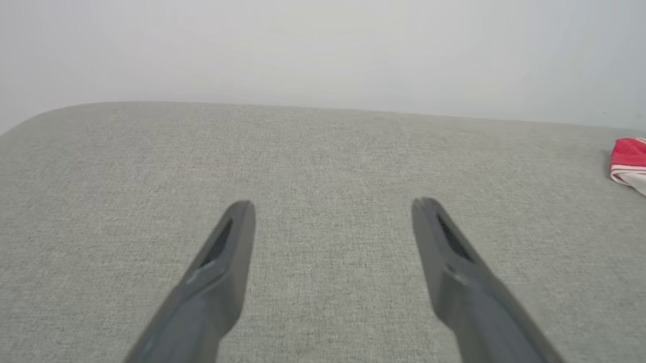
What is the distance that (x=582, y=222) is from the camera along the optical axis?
0.31 meters

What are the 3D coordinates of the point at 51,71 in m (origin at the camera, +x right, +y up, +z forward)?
(-0.405, 0.165, 0.589)

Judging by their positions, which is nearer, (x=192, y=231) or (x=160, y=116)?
(x=192, y=231)

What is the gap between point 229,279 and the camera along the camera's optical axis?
0.270 ft

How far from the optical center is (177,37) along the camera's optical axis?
57.1cm

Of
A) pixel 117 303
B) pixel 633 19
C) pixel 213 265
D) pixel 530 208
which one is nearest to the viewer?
pixel 213 265

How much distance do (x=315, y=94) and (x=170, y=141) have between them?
0.978 feet

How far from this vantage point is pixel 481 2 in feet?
1.84

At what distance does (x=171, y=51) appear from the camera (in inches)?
22.90

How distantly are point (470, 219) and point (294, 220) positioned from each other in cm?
13.2

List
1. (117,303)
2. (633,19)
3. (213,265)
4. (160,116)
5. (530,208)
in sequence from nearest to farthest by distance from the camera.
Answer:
(213,265) → (117,303) → (530,208) → (160,116) → (633,19)

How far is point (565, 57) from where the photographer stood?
0.62m

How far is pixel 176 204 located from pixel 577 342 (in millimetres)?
277

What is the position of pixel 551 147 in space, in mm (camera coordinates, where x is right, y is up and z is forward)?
(237, 35, 408)

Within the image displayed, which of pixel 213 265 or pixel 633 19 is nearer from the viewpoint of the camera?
pixel 213 265

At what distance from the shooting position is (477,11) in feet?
1.87

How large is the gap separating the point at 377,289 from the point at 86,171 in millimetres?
265

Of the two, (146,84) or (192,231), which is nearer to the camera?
(192,231)

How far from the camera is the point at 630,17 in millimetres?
585

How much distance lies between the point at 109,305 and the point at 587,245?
1.044 feet

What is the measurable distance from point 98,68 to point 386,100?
0.44m

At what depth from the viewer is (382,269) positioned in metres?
0.26

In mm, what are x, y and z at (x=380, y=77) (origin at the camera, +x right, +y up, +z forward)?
(90, 166, 625)
